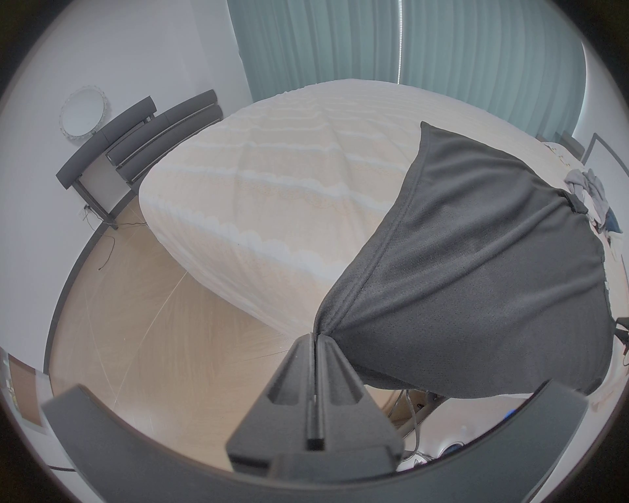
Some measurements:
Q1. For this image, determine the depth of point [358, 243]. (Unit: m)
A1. 0.125

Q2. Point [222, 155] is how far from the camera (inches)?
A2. 9.1

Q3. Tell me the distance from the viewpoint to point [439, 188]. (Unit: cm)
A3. 13.5

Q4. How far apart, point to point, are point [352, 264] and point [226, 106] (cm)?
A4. 230.8

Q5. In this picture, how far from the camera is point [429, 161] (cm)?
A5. 17.1

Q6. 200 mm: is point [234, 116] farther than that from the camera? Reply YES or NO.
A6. YES.

